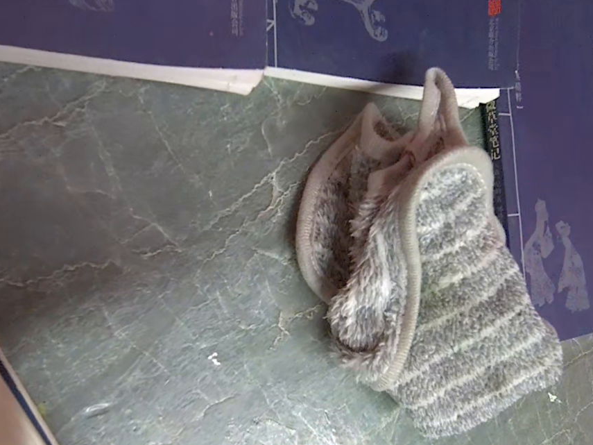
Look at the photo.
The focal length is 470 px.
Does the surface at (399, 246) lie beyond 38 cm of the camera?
No

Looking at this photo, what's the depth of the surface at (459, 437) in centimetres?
24.0 cm

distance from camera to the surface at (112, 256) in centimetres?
17.2 cm

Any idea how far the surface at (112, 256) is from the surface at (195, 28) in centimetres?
8.6 cm

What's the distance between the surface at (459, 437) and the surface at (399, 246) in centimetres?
12.1 cm

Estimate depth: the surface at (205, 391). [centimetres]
18.2 cm

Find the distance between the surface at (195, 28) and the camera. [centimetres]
18.3 cm

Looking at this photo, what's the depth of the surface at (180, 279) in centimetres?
18.3 cm

